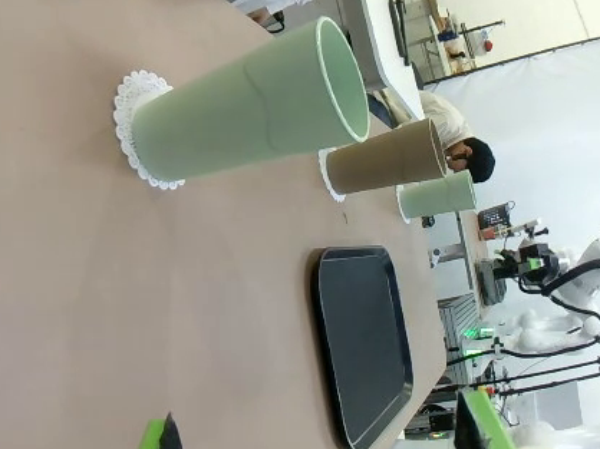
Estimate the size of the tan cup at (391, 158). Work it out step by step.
Real size ≈ 16.6 cm
Opposite edges: (327, 174), (441, 146)
Size in the image = √((441 - 327)² + (174 - 146)²) = 117 px
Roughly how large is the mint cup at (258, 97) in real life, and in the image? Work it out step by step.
Real size ≈ 17.2 cm
Opposite edges: (131, 126), (359, 75)
Size in the image = √((359 - 131)² + (126 - 75)²) = 234 px
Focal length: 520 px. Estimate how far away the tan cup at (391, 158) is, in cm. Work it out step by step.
Depth = focal length × real size / size in the image = 520 × 16.6 / 117 = 73.8 cm
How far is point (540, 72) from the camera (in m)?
3.424
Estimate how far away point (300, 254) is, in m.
0.596
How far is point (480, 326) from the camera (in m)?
2.792
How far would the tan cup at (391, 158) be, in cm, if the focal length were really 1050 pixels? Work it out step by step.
Depth = focal length × real size / size in the image = 1050 × 16.6 / 117 = 149.0 cm
